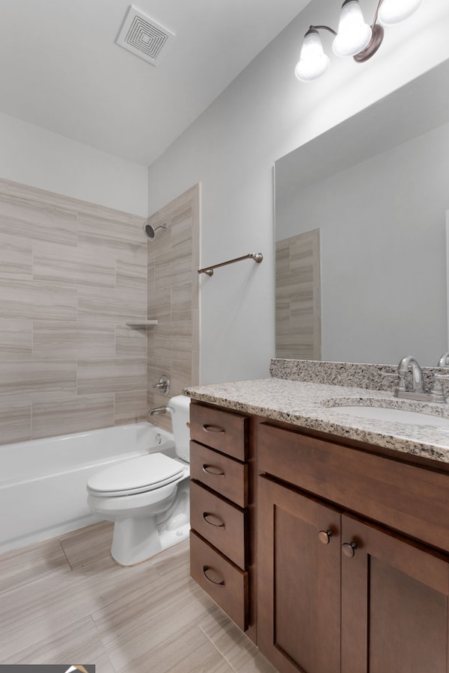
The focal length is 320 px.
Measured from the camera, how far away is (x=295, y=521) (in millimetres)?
863

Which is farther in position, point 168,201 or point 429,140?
point 168,201

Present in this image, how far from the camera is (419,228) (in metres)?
1.11

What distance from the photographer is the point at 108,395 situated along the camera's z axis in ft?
8.58

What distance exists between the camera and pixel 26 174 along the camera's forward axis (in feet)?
7.49

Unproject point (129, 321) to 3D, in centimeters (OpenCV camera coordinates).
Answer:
(-80, -13, 272)

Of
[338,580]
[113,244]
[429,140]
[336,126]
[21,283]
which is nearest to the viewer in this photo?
[338,580]

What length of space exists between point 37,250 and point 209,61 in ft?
5.35

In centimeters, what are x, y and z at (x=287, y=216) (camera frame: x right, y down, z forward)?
(30, -57, 153)

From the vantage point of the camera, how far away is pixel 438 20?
1.02 meters

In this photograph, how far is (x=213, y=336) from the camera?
79.1 inches

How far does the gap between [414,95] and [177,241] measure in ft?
5.41

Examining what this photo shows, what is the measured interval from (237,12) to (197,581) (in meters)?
2.48

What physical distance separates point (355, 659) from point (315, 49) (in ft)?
6.34

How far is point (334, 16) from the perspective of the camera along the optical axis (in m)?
1.33

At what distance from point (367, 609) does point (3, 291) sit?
2.53m

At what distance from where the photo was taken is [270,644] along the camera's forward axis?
0.95m

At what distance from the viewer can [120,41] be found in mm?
1635

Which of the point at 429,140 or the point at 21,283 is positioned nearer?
the point at 429,140

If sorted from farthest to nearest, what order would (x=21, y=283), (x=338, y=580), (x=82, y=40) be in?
(x=21, y=283) → (x=82, y=40) → (x=338, y=580)

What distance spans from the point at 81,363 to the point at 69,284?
607 mm

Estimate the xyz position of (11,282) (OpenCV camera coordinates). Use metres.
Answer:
(-1.46, -0.37, 2.23)

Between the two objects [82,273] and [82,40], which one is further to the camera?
[82,273]
